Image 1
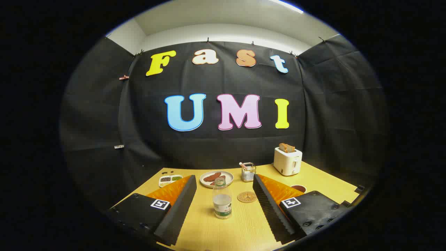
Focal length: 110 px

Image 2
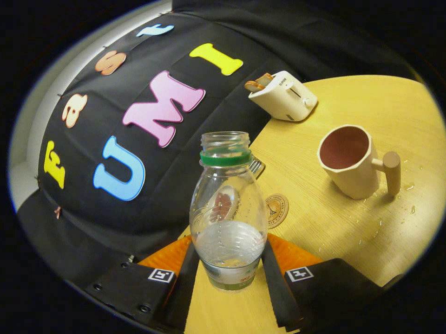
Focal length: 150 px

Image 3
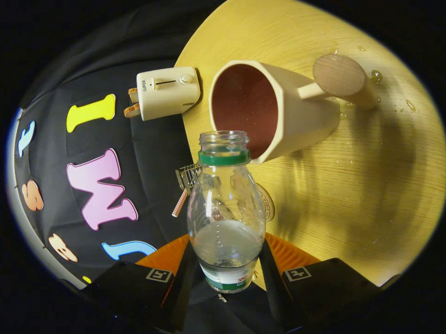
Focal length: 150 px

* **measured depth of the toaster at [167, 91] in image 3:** 313 mm
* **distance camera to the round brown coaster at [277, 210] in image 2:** 305 mm
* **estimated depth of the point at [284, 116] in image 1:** 980 mm
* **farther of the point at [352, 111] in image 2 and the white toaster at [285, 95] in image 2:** the white toaster at [285, 95] in image 2
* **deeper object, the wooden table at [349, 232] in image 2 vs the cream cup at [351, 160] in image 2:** the cream cup
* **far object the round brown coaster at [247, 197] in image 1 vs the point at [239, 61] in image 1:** the point at [239, 61] in image 1
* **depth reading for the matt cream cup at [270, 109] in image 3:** 152 mm
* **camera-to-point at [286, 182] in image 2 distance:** 341 mm
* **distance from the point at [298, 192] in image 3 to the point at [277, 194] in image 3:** 44 mm
